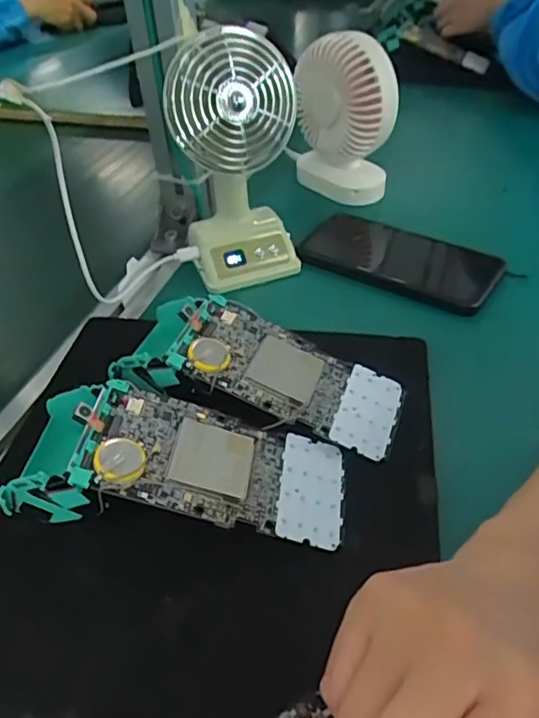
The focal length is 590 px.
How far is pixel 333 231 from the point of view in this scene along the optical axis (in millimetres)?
548

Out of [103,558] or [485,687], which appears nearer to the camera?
[485,687]

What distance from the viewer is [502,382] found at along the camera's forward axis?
1.506ft

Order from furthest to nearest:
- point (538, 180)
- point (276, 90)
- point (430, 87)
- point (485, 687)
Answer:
point (430, 87)
point (538, 180)
point (276, 90)
point (485, 687)

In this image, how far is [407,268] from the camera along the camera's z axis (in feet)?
2.09

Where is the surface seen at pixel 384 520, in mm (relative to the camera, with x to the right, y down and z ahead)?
(60, 83, 304)

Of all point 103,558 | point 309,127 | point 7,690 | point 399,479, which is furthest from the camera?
point 309,127

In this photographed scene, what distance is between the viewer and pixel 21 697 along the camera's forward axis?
0.24 m

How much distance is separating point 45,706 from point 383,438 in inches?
8.26

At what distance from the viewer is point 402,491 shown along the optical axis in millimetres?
318

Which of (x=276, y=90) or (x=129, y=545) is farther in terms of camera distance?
(x=276, y=90)

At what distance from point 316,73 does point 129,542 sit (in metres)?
0.43

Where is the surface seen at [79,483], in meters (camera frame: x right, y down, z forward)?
(-0.089, 0.058, 0.273)

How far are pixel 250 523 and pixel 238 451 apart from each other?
0.133ft

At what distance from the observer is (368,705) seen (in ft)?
0.57

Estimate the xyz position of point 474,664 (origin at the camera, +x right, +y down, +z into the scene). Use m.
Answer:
(0.058, 0.086, 0.166)

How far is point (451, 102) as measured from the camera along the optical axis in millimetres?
886

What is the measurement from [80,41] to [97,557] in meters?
1.41

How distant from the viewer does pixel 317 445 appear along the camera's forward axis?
33.0 centimetres

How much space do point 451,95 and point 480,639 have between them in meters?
0.91

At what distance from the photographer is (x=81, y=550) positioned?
0.943 ft

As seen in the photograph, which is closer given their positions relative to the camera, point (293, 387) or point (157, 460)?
point (157, 460)

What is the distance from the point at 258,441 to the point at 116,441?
0.249 feet
